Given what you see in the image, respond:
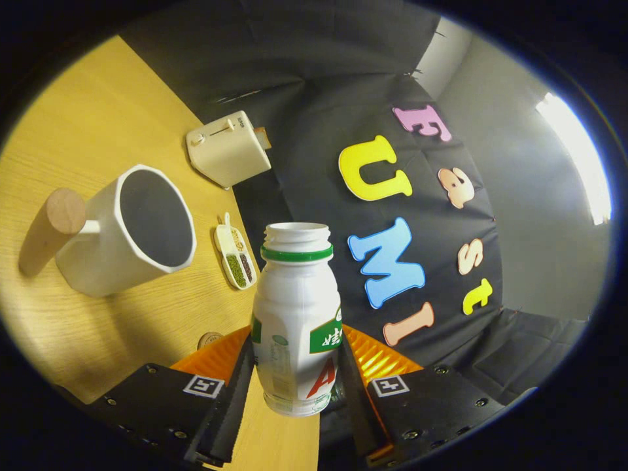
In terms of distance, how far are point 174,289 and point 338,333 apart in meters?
0.260

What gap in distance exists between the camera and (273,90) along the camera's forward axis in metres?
0.885

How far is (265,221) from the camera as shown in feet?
2.879

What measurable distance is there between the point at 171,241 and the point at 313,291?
13.3cm

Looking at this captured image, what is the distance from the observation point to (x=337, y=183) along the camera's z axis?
91.1 centimetres

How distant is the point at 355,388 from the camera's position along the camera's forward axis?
2.84 inches

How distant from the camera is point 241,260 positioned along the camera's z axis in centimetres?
53.2

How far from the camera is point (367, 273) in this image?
2.908 ft

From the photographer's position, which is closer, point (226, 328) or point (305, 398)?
point (305, 398)

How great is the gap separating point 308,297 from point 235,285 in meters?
0.391

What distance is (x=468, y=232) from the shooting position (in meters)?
0.948

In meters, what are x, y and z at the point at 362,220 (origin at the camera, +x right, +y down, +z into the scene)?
(0.207, -0.073, 0.904)

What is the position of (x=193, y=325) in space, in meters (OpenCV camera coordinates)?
(-0.172, 0.149, 0.250)

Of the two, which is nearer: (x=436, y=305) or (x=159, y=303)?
(x=159, y=303)

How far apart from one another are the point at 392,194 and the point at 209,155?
777 mm

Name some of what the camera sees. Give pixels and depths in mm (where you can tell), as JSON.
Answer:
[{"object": "coaster", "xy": [209, 339]}, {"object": "small divided dish", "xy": [235, 252], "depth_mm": 520}, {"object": "bottle", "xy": [294, 321], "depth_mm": 97}, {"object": "cup", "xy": [131, 229]}, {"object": "toaster", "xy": [227, 149], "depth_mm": 485}]

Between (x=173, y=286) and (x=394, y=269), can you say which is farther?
(x=394, y=269)

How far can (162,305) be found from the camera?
210 millimetres
